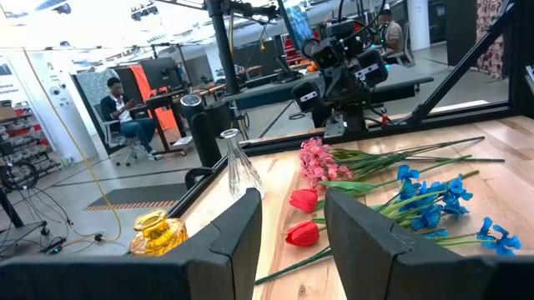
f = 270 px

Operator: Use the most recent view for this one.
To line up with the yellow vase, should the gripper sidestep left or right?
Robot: left
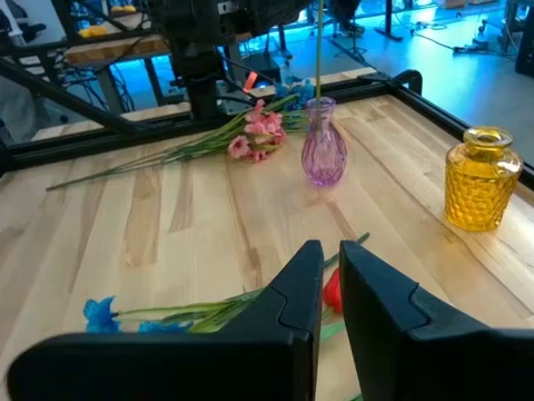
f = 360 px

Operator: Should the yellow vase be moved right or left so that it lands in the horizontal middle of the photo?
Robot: left
